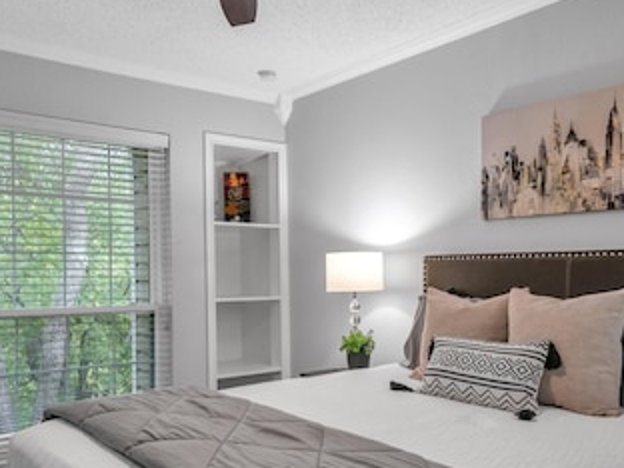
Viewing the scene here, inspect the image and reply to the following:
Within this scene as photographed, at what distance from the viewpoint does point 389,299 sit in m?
3.90

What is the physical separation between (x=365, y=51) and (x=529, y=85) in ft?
3.52

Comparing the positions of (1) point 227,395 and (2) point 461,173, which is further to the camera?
(2) point 461,173

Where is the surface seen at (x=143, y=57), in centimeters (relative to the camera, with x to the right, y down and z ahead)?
(-99, -101, 391)

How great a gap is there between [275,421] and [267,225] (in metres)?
2.82

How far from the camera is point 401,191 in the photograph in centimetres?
384

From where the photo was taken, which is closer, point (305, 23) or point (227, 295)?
point (305, 23)

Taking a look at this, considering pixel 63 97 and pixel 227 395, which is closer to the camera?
pixel 227 395

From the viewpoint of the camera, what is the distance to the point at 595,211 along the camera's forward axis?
9.36 ft

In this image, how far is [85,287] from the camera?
3.79m

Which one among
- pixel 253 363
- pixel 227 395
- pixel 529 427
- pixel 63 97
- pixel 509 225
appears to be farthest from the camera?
pixel 253 363

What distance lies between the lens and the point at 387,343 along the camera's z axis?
3.88 metres

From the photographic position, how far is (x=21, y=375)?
3563 mm

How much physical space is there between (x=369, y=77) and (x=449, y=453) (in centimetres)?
287

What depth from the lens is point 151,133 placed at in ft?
13.5

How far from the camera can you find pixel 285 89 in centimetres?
460

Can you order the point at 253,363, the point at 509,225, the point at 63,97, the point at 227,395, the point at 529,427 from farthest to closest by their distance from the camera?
the point at 253,363 → the point at 63,97 → the point at 509,225 → the point at 227,395 → the point at 529,427

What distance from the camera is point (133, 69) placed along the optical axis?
404cm

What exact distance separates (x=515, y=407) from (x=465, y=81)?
1898 mm

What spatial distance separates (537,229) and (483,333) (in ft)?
2.22

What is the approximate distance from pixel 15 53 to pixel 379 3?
1979mm

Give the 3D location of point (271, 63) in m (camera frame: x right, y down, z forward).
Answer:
(-0.25, -1.02, 4.08)

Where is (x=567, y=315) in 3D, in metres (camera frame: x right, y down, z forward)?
(0.94, 0.30, 2.38)
